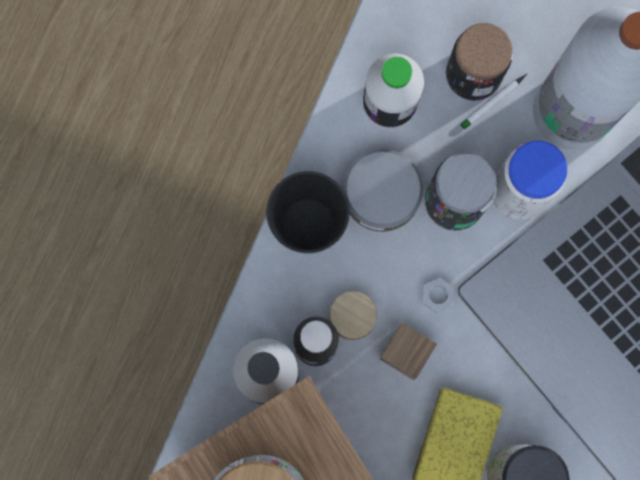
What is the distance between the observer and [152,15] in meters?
2.255

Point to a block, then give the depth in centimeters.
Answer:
(408, 351), 143.2 centimeters

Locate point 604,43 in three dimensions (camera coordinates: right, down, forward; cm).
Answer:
(25.5, -17.6, 124.2)

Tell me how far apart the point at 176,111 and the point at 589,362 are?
98.6cm

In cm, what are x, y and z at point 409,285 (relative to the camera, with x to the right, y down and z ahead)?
(9.6, 4.9, 148.4)

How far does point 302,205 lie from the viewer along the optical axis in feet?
4.893

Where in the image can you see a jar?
(530, 179)

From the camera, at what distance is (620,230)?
4.859ft

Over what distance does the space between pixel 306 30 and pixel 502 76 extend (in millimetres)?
861

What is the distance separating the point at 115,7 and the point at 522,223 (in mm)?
1007

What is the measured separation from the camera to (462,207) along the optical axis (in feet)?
4.515

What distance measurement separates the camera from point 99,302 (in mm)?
2189

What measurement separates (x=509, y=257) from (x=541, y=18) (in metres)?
0.271

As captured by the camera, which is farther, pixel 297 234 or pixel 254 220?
pixel 254 220

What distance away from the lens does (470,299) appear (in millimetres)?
1471

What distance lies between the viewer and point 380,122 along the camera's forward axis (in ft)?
4.852

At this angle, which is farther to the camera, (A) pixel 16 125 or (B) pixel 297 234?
(A) pixel 16 125

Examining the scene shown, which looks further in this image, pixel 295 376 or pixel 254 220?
pixel 254 220

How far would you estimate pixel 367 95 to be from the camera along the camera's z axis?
56.23 inches
